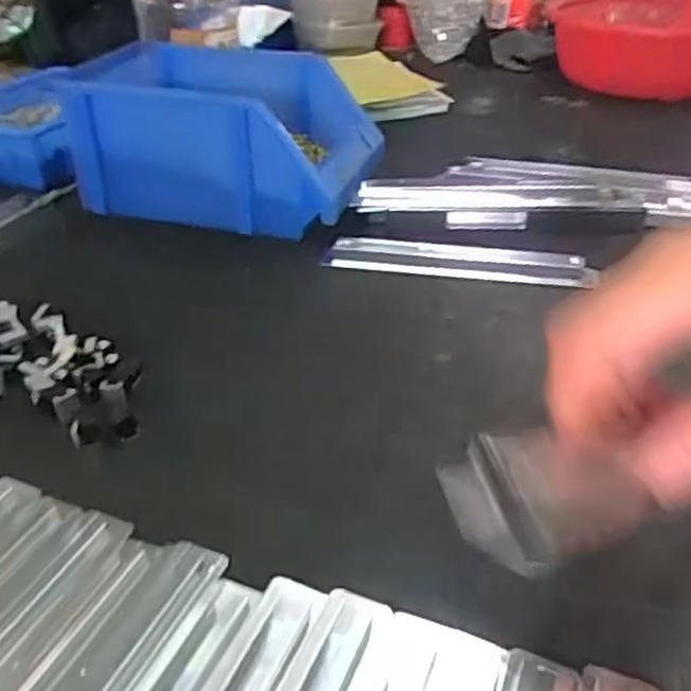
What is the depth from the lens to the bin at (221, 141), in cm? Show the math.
Opposite edges: (66, 121), (384, 143)
Real span parallel to the image plane ≈ 27.7 cm
Span in pixels = √((384 − 66)² + (143 − 121)²) = 319 px
Focal length ≈ 740 px
Distance from the camera = focal length × real span ÷ span in pixels = 740 × 27.7 ÷ 319 = 64.3 cm
